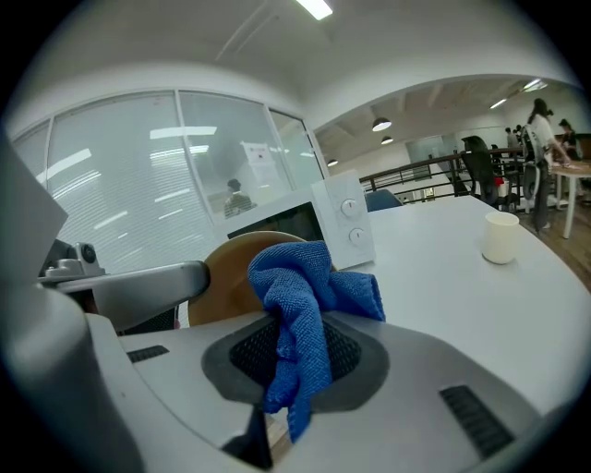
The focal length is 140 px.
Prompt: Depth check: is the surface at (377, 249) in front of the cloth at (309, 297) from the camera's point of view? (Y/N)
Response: N.

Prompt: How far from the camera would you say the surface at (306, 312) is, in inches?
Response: 3.1 in.

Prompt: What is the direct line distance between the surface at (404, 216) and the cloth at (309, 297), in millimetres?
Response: 712 mm.

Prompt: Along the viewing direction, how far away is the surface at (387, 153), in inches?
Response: 137.2 in.

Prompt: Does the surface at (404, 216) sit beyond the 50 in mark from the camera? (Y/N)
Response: N.

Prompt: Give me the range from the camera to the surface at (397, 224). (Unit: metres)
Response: 0.530 m.

